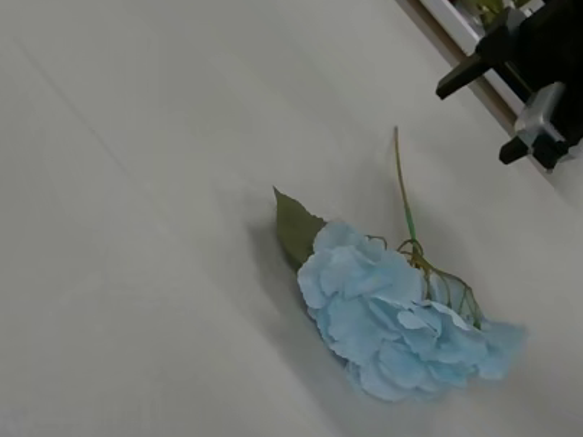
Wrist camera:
1. Along whichever side is longest, how long is the blue flower seen at (386, 329)? (Unit: millimeters)
147 millimetres.
2. How about the blue flower seen at (386, 329), does it exceed 200 millimetres across? (yes/no)
No.
3. What distance is there between the blue flower seen at (386, 329) and the dark green leaf seen at (296, 230)? (Unit: millimeters)
97 millimetres.
4. How far is the dark green leaf seen at (296, 230) from where the picture was taken? (Unit: millimeters)
407 millimetres.
